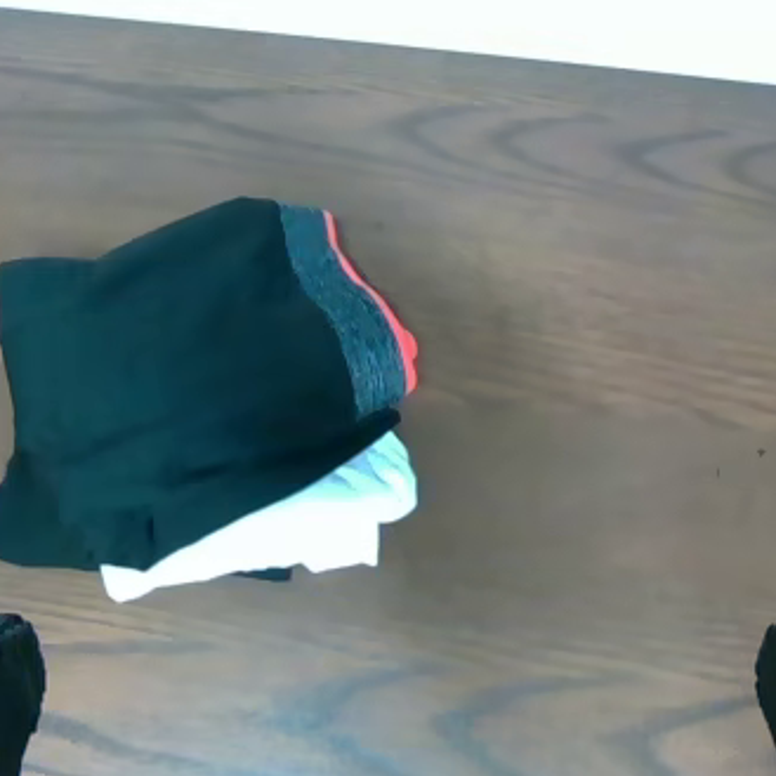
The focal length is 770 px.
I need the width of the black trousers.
approx. 22.7 cm
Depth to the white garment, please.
approx. 47.5 cm
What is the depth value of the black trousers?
approx. 43.8 cm
